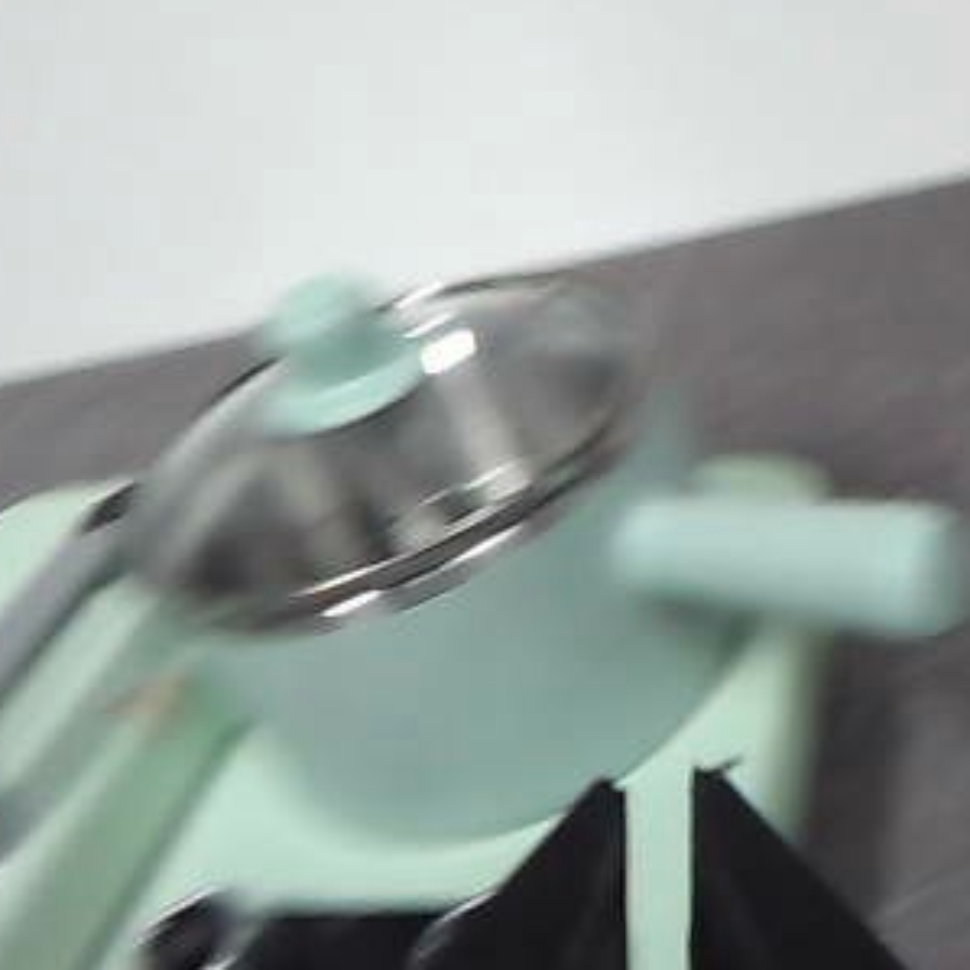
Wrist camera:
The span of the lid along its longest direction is 143 millimetres.
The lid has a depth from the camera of 396 millimetres.
